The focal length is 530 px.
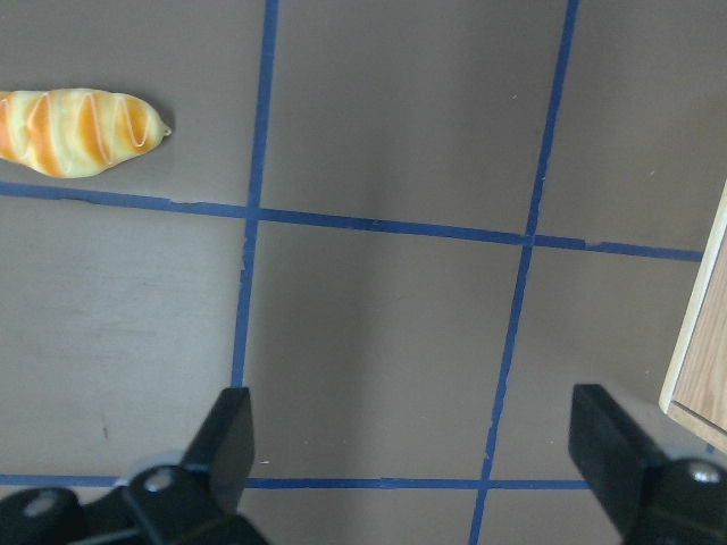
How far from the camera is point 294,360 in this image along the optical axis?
459mm

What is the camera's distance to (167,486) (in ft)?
0.318

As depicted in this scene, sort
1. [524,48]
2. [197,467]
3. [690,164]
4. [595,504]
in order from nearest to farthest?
[197,467] < [524,48] < [690,164] < [595,504]

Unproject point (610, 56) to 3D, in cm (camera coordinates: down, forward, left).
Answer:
(-18.1, 44.8, -20.1)

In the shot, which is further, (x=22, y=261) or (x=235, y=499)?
(x=22, y=261)

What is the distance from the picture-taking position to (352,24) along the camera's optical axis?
1.348ft

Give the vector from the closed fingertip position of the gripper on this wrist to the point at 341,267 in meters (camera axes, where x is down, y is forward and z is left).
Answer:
(-0.041, 0.289, 0.038)

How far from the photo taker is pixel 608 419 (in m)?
0.123

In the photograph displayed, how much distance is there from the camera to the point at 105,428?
0.444m

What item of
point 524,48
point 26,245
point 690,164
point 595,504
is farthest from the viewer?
point 595,504

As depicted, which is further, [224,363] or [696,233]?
[696,233]

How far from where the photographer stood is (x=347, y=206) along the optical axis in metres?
0.439

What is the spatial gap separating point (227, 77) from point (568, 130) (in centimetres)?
28.4

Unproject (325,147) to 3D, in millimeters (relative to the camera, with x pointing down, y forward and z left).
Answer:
(-99, 426, 38)

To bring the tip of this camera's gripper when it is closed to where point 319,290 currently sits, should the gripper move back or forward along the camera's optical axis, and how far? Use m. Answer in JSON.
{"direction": "forward", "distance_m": 0.290}

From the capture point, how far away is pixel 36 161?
0.369 m

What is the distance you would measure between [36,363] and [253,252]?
195 millimetres

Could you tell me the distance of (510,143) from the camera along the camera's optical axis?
1.474 feet

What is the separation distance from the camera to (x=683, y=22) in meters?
0.451

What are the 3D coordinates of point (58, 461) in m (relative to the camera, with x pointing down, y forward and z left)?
(0.160, 0.444, 0.264)

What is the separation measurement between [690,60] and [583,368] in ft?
0.950

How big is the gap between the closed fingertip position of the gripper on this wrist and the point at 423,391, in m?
0.334

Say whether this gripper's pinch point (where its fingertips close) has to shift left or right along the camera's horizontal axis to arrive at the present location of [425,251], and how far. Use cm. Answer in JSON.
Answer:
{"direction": "right", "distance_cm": 3.4}

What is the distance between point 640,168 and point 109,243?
0.453 metres

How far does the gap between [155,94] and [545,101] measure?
313 mm

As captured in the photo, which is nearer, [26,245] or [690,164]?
[26,245]

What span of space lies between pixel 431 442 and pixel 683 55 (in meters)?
0.409
